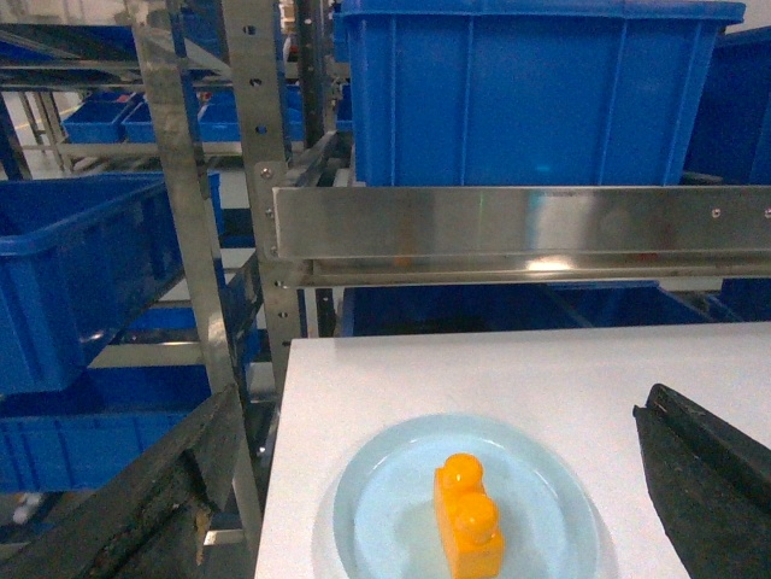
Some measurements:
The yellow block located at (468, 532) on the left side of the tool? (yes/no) no
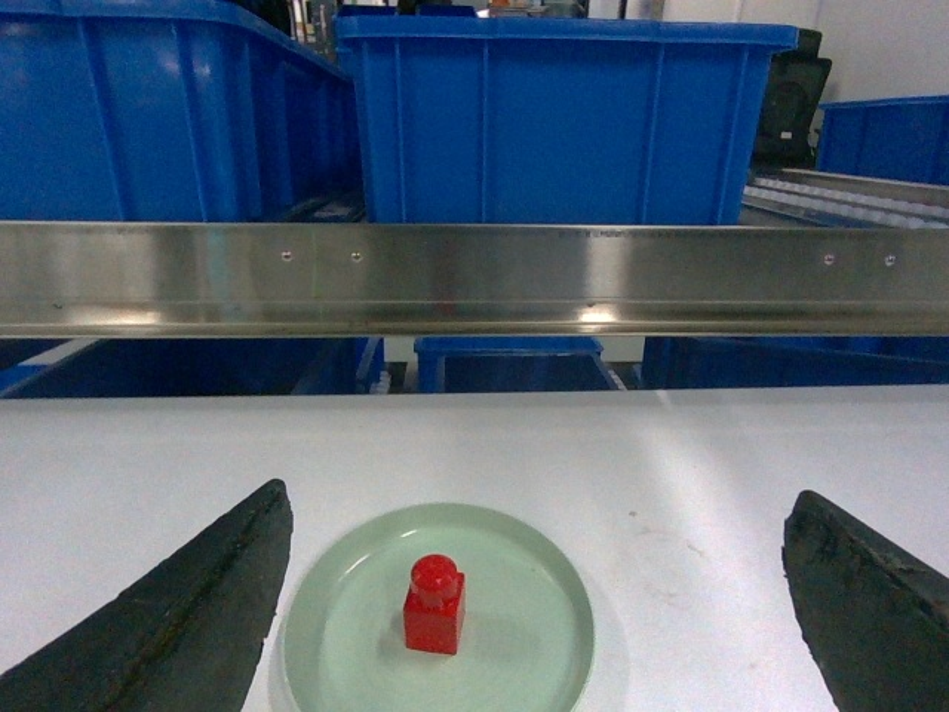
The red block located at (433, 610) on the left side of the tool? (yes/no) yes
